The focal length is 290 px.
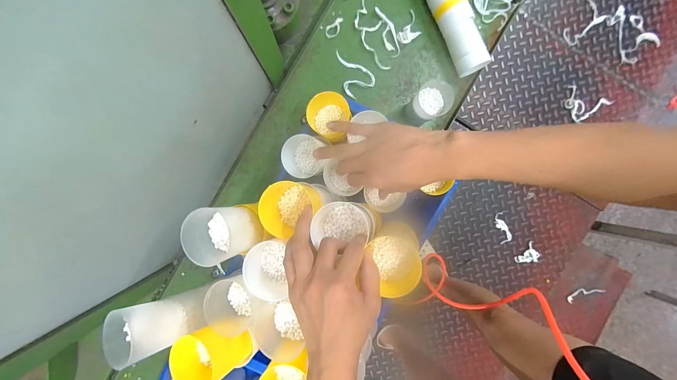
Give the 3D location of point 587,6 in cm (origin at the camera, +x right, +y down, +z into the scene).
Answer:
(88.8, -65.3, 101.9)

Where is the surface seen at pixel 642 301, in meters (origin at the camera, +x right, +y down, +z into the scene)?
(1.574, 0.577, 1.477)

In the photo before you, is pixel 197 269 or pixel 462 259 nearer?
pixel 197 269

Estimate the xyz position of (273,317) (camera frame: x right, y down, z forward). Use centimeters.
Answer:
(-7.8, 15.4, 34.6)

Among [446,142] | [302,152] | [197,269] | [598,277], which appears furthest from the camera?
[598,277]

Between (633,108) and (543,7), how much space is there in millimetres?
475

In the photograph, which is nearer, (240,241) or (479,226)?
(240,241)

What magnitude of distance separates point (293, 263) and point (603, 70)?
4.314 feet

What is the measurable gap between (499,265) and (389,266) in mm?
872

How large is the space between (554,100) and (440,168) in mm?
1007

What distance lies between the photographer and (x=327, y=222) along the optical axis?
0.352 meters

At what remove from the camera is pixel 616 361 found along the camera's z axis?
410 mm

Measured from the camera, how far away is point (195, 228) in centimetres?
31.9

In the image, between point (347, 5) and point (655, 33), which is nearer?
point (347, 5)

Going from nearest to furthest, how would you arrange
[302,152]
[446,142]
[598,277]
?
[446,142] < [302,152] < [598,277]

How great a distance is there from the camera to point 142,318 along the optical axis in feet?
1.048

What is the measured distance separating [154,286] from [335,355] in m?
0.432

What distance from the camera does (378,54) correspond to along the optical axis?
1.952 feet

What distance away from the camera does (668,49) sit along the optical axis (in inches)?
40.13

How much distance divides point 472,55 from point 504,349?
57.2 centimetres

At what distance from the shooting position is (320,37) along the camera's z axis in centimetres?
59.1

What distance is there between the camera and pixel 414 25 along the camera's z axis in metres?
0.595

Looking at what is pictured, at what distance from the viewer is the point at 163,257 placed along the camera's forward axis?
19.50 inches
